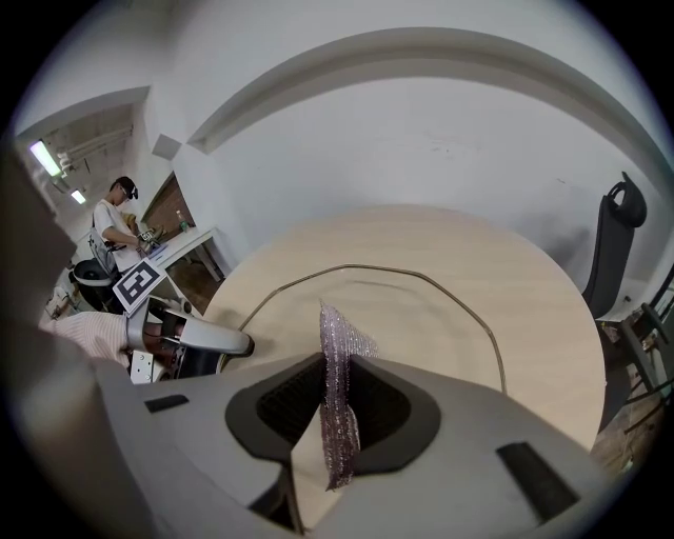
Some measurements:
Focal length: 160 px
Q1. Point to the glittery scrubbing cloth, then give the depth in cm. It may not be in the frame, in which case answer "N/A".
A1. (337, 405), 9.4 cm

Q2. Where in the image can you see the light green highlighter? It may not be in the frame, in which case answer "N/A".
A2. N/A

